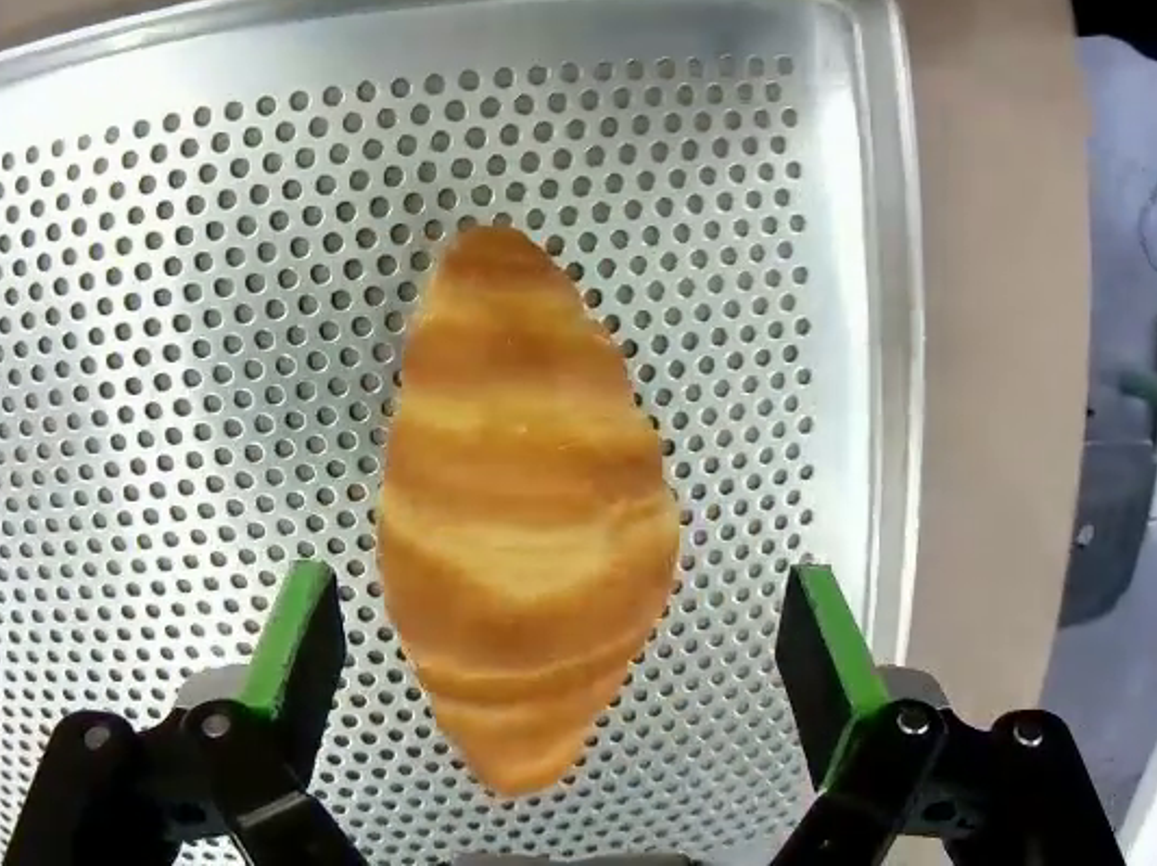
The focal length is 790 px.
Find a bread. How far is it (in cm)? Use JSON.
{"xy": [526, 500], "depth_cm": 15.3}
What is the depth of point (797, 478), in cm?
21.3
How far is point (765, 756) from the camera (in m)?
0.233
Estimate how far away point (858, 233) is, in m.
0.202
